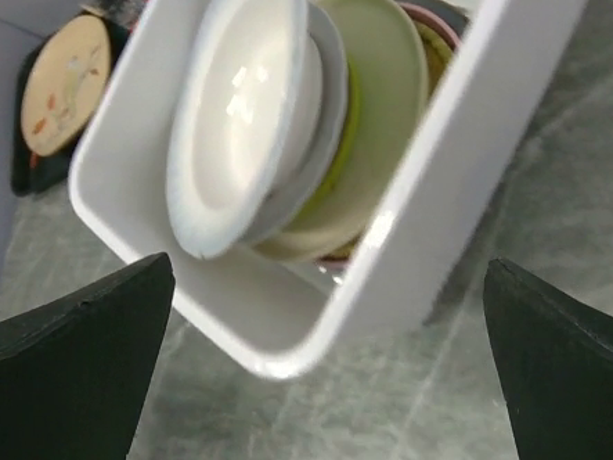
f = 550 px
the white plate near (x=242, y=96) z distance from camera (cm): 42.4
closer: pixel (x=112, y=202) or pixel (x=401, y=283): pixel (x=401, y=283)
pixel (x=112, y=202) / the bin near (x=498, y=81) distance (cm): 29.1
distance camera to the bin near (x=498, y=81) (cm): 28.4
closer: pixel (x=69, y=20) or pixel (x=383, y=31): pixel (x=383, y=31)
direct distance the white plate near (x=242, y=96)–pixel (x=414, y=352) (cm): 23.7
